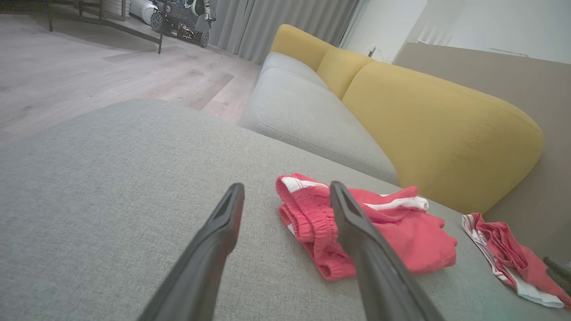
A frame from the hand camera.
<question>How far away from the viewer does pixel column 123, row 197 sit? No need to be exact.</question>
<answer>21 cm from the camera.</answer>
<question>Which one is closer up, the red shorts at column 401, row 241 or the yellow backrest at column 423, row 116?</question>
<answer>The red shorts, by the look of it.</answer>
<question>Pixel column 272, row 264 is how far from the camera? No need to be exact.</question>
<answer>Roughly 21 cm from the viewpoint.</answer>
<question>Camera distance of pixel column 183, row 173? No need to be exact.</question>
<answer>It's 27 cm away.</answer>
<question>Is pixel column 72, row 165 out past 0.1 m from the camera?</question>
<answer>yes</answer>
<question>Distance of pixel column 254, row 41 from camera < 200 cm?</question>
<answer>no</answer>
